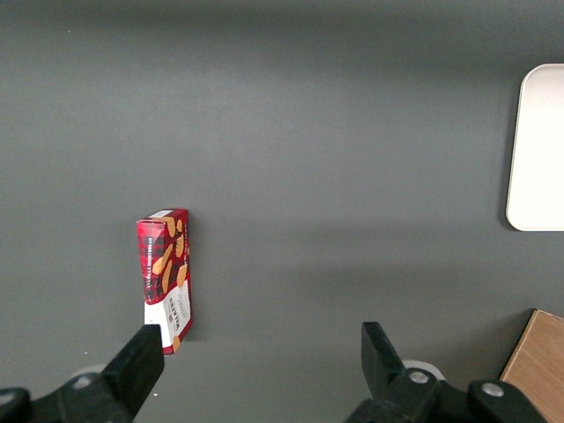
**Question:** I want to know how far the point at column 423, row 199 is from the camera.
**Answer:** Roughly 0.542 metres.

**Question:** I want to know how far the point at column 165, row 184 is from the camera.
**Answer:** Roughly 0.532 metres.

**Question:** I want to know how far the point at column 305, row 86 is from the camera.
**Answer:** Roughly 0.512 metres.

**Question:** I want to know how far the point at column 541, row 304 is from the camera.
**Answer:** Roughly 0.572 metres.

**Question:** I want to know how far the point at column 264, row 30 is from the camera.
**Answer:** Roughly 0.499 metres.

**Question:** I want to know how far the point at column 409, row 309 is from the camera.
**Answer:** Roughly 0.572 metres.

